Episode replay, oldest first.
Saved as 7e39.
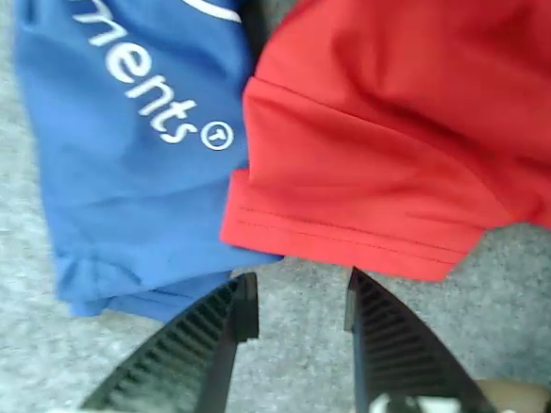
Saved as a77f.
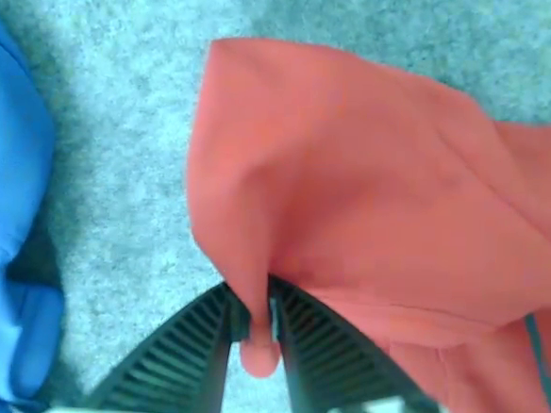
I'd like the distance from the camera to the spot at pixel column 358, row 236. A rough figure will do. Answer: Around 0.14 m.
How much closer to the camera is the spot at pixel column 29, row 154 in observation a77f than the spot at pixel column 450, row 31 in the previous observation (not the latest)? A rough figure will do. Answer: 0.02 m.
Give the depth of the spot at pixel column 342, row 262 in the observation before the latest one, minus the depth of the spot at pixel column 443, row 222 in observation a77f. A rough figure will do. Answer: 0.05 m.
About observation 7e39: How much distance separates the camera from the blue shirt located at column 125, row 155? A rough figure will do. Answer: Around 0.18 m.
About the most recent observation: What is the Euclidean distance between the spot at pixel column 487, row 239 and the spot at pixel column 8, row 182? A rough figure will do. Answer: Around 0.15 m.
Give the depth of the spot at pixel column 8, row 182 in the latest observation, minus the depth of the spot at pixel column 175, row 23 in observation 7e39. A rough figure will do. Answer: -0.02 m.
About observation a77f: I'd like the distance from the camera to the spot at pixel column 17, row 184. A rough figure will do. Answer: Around 0.13 m.
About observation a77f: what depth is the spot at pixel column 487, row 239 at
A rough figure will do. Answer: Around 0.14 m.
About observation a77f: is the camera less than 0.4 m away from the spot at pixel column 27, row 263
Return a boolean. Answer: True
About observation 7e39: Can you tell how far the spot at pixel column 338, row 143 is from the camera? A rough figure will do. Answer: Around 0.17 m.
